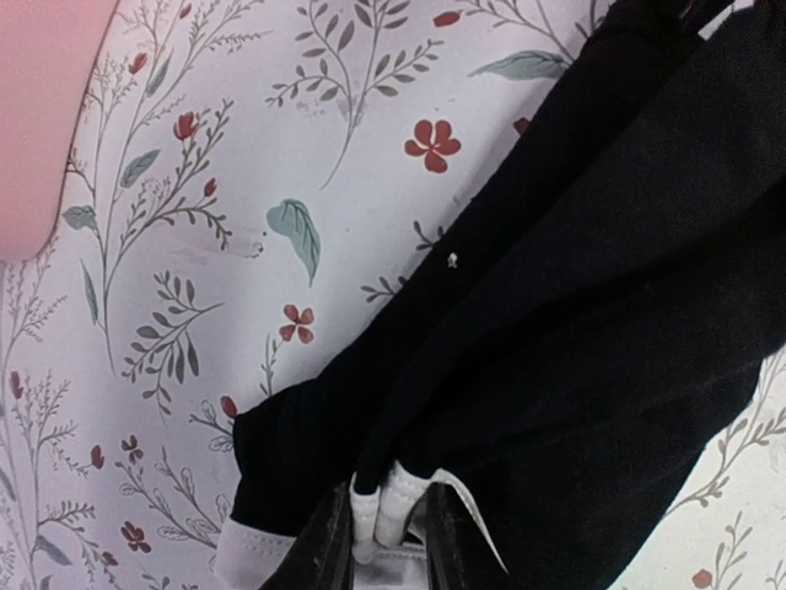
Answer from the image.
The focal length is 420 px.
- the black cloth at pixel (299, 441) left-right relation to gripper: Left
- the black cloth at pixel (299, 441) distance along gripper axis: 2.4 cm
